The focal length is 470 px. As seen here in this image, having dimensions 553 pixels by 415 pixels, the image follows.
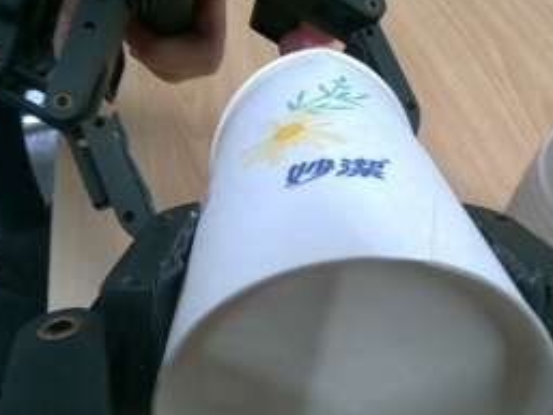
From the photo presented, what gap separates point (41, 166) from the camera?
44.99 inches

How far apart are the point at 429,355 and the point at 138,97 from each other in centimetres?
32.8

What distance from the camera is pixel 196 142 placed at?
0.322 metres

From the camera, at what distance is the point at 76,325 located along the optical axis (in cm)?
6.7

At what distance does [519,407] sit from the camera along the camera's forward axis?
0.074 meters

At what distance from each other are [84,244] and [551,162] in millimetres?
246

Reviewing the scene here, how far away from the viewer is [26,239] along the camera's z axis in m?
0.400

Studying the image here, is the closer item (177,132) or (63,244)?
(63,244)

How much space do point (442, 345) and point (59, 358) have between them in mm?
55

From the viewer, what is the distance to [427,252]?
0.059 meters

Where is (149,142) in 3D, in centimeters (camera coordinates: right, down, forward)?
(-8.8, -4.5, 32.7)

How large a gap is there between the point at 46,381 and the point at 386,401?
0.052 m

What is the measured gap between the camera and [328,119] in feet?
0.281

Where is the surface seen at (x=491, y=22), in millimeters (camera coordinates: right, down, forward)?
(173, -149, 371)

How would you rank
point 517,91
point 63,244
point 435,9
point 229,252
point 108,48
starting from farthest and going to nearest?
1. point 435,9
2. point 517,91
3. point 63,244
4. point 108,48
5. point 229,252

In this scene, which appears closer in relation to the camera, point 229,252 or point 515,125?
point 229,252

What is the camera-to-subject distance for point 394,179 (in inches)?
2.84

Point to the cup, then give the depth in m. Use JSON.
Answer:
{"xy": [347, 308], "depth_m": 0.070}
